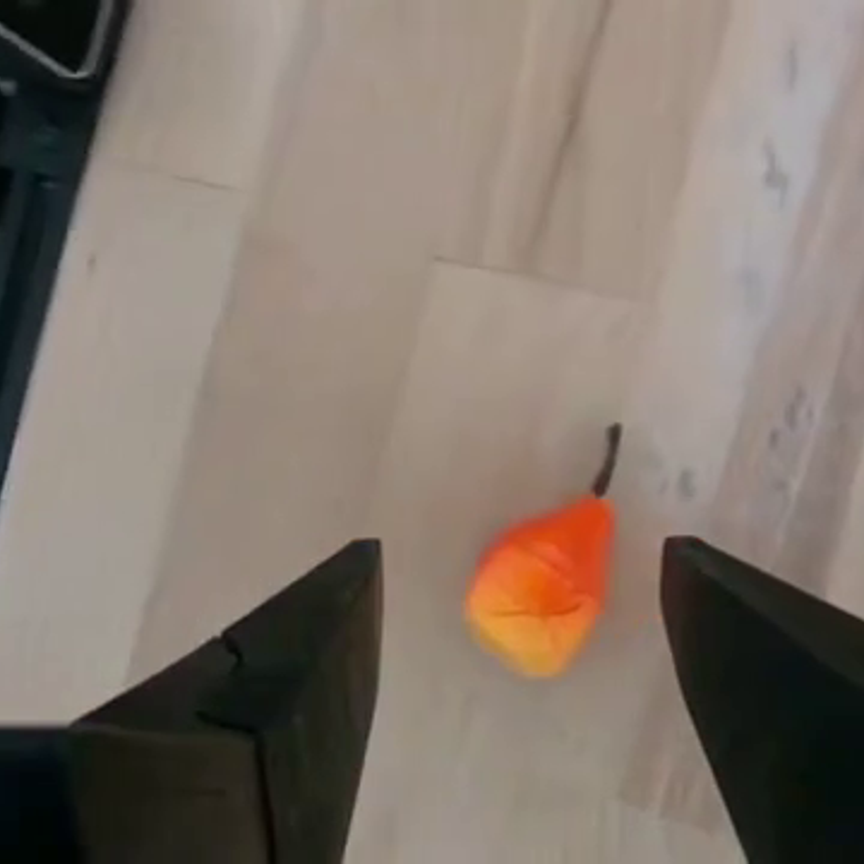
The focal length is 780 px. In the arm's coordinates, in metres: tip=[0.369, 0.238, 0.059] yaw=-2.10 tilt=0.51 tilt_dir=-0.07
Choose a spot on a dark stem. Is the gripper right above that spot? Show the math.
Dark stem: pixel (610, 459)
Where the gripper would land: (548, 557)
Error right in the picture ≈ 0.011 m
Error up in the picture ≈ 0.019 m
Picture right, in the arm's axes = (cos(yaw), sin(yaw)) = (cos(-2.10), sin(-2.10)) = (-0.505, -0.863)
Picture up, in the arm's axes = (-sin(yaw), cos(yaw)) = (0.863, -0.505)
Move = error right × picture right + error up × picture up = 0.011 × (-0.505, -0.863) + 0.019 × (0.863, -0.505) = (0.011, -0.019) m
Target = tip + move = (0.369, 0.238) + (0.011, -0.019) = (0.380, 0.219) m
Distance to move = √(0.011² + (-0.019)²) = 0.022 m
Lined up (within 0.02 m)? 0.022 ≥ 0.02, so no
